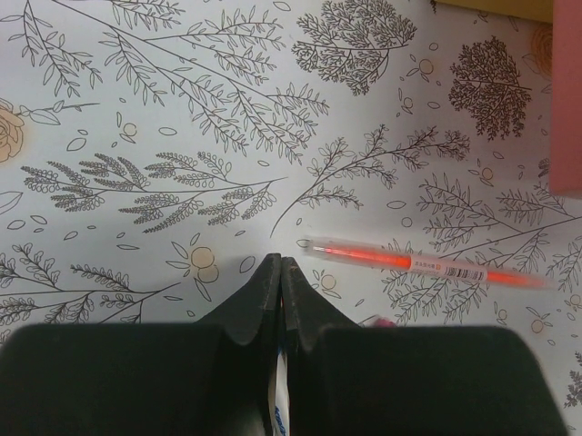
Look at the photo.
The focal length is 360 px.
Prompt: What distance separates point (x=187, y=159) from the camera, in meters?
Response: Approx. 0.168 meters

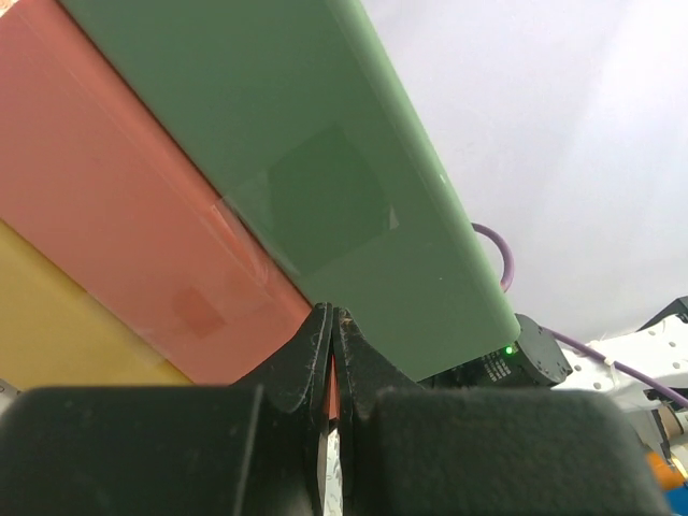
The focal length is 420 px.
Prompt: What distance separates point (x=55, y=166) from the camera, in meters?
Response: Approx. 0.137 meters

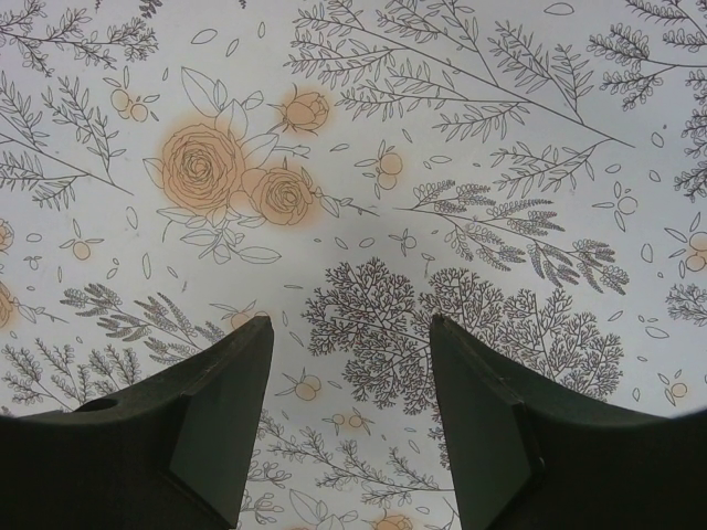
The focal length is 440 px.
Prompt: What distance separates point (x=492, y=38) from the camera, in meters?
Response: Approx. 0.182 meters

